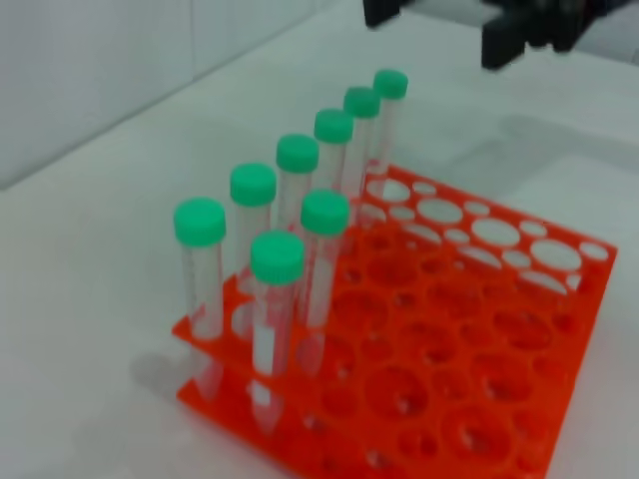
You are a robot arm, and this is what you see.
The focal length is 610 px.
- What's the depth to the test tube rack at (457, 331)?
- About 288 mm.
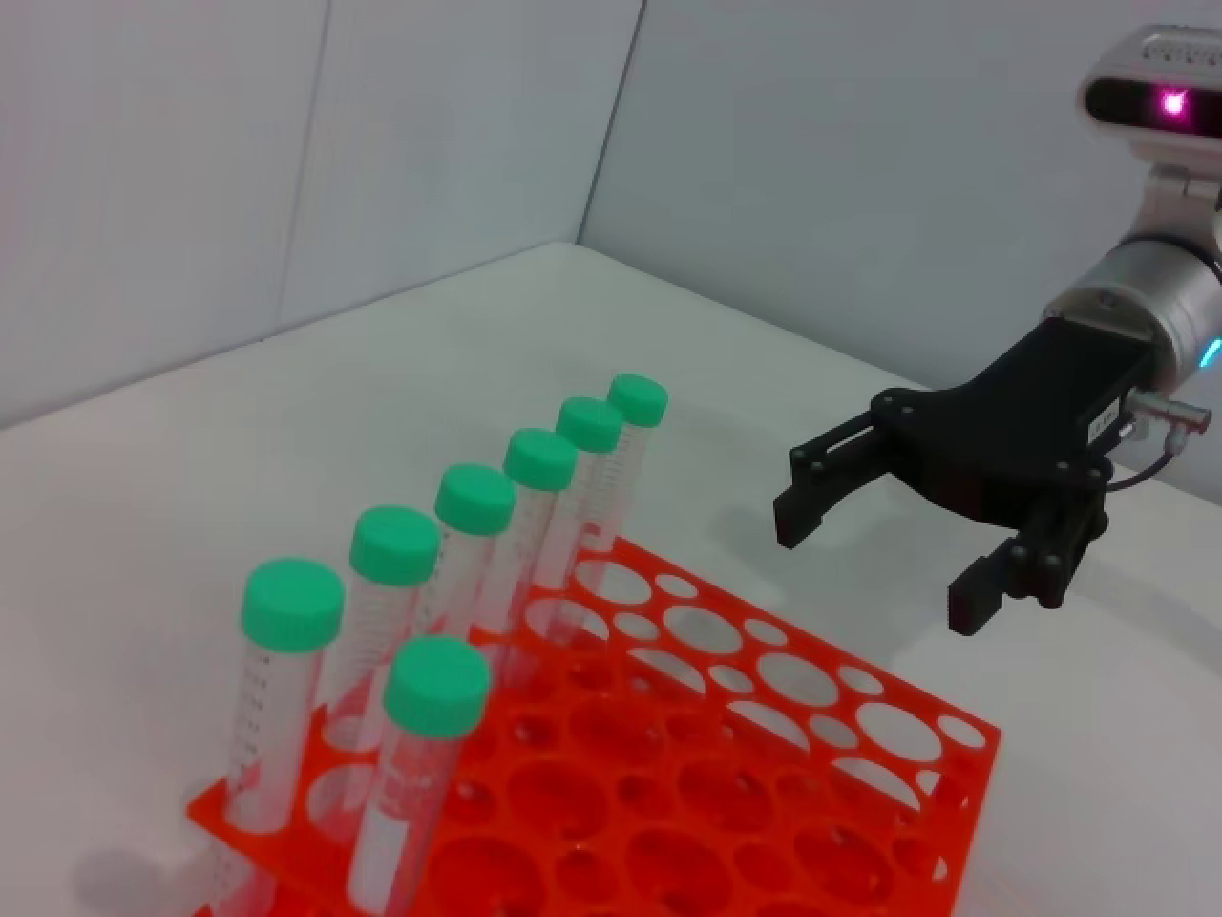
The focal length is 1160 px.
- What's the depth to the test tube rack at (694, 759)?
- About 338 mm.
